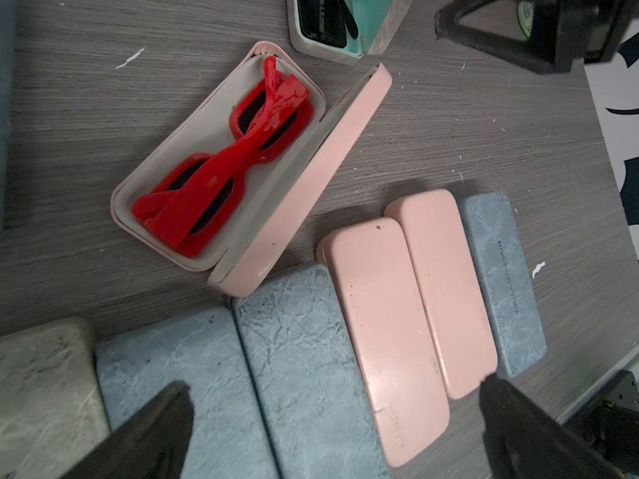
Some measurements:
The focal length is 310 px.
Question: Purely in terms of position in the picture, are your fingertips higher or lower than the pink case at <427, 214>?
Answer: Lower

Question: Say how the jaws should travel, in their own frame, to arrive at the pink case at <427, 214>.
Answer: Right 8.2 centimetres / down 2.4 centimetres / forward 17.7 centimetres

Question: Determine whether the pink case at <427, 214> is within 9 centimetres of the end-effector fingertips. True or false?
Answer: False

